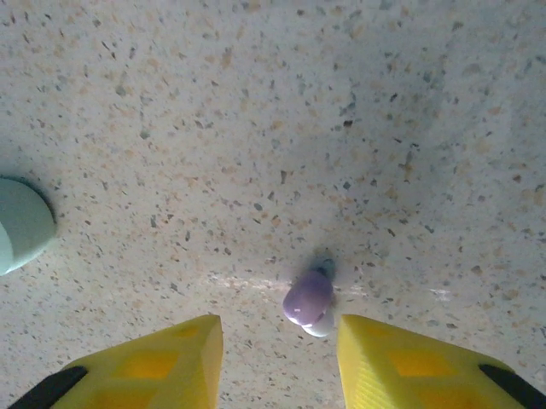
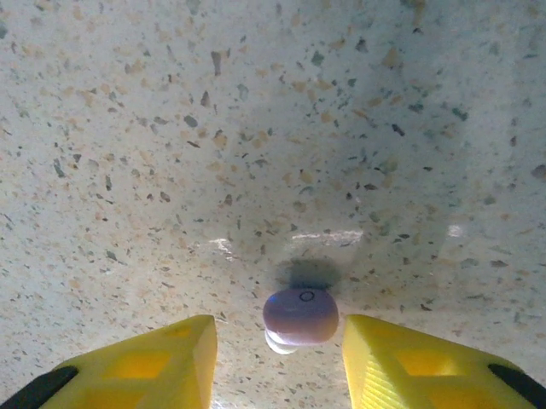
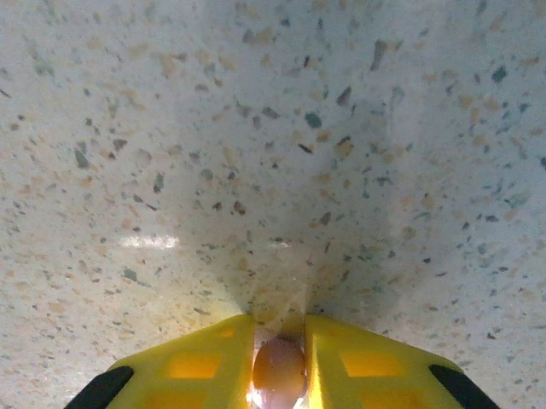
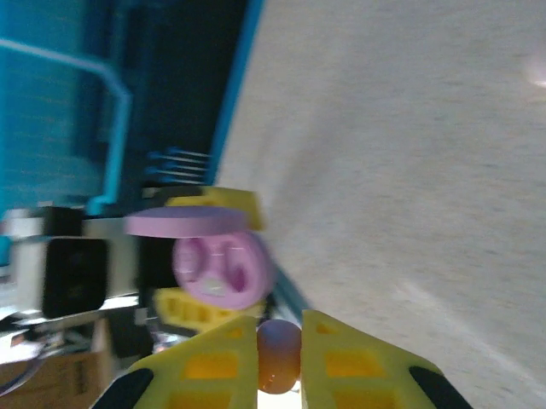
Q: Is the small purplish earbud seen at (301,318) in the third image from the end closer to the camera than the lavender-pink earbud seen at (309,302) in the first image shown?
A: yes
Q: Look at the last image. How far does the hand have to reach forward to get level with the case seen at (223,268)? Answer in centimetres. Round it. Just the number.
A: 6
